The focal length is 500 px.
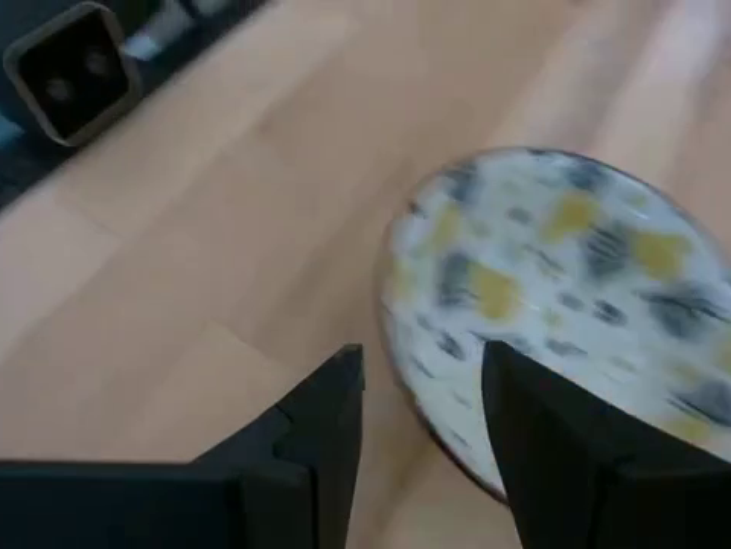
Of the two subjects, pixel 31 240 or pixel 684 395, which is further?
pixel 31 240

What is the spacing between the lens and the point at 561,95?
0.261 m

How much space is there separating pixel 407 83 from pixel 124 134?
0.135 meters

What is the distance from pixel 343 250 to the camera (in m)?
0.202

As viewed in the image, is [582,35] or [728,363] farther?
[582,35]

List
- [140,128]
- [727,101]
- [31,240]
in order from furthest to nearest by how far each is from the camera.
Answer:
[727,101] → [140,128] → [31,240]

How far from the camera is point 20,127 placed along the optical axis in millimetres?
188

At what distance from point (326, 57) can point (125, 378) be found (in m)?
0.178

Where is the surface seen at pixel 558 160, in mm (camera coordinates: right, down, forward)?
(69, -40, 174)

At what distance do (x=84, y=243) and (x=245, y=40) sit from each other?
12.9 centimetres

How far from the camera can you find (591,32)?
0.289 meters

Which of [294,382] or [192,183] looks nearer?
[294,382]

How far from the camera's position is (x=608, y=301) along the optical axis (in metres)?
0.174

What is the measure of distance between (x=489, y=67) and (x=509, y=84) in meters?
0.014

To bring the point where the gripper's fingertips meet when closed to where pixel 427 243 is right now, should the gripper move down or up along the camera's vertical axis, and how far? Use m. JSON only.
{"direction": "up", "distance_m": 0.029}

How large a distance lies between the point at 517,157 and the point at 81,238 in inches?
6.52

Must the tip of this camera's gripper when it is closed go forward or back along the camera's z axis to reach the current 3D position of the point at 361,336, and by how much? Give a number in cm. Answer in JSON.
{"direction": "forward", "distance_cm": 7.8}

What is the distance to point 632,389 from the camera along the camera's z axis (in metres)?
0.160

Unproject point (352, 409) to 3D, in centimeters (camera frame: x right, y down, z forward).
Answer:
(-0.2, 2.2, 8.1)

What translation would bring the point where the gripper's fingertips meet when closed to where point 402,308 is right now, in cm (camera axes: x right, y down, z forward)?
(-0.1, -0.9, 3.4)

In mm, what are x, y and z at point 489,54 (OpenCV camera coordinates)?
(68, -120, 267)

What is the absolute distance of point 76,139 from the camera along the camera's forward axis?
19.7 cm

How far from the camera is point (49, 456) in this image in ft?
0.509

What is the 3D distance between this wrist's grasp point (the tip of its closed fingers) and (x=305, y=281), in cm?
9.3

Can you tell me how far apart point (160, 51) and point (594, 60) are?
0.766 ft

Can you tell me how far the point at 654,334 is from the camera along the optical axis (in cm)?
16.7

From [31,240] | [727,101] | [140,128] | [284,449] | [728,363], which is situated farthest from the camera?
[727,101]
